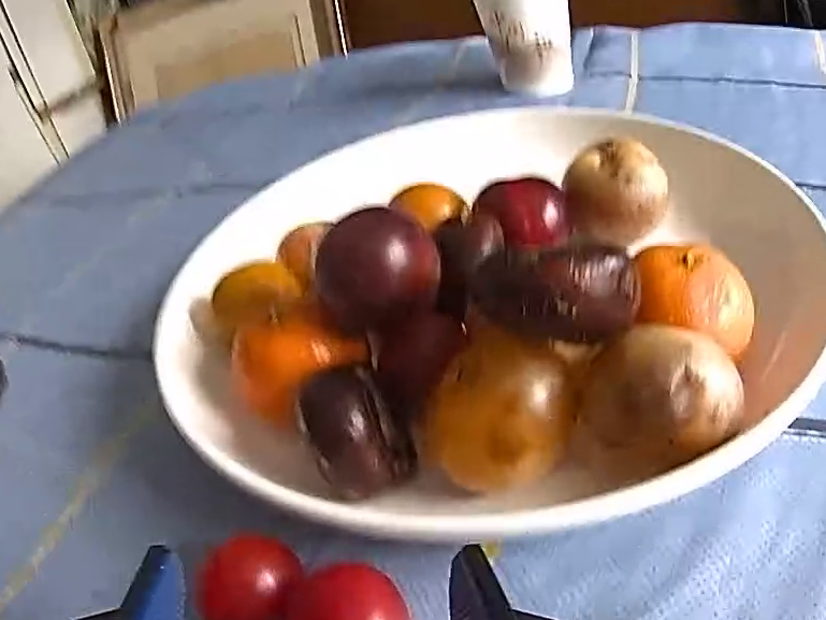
is the white bowl at 735,202 down or up from the paper cup in the frame
down

To reach the dark fruit at 377,264, does the white bowl at 735,202 need to go left or right, judging by the image?
left

In this photo, would you say the dark fruit at 377,264 is down or up from the paper cup?
down

in this photo, which way does the paper cup have to slide to end up at the dark fruit at 377,264: right or left?
left

width of the dark fruit at 377,264 more than 2 cm? True or false?
true

